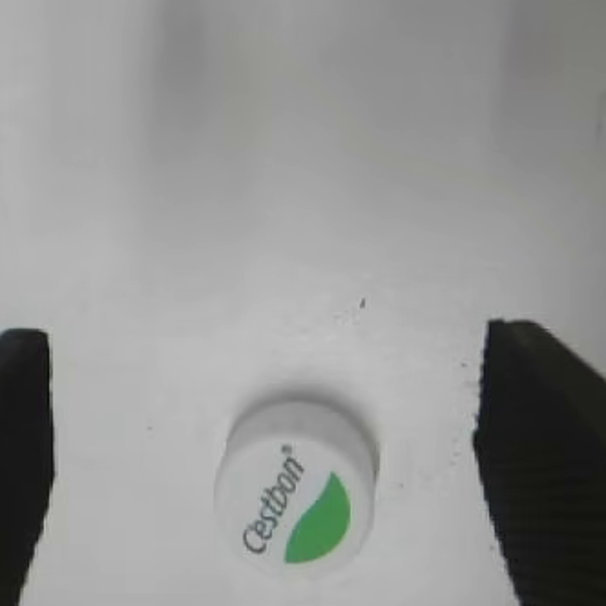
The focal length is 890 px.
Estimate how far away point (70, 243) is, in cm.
18.0
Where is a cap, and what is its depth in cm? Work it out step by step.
Pixel: (296, 508)
Edge pixels: (288, 568), (304, 393)
Size in pixels = √((304 − 288)² + (568 − 393)²) = 176 px
Real size ≈ 3.4 cm
Distance from the camera = focal length × real size / size in pixels = 890 × 3.4 / 176 = 17.2 cm
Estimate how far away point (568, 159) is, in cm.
16.2
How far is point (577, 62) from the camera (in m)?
0.158
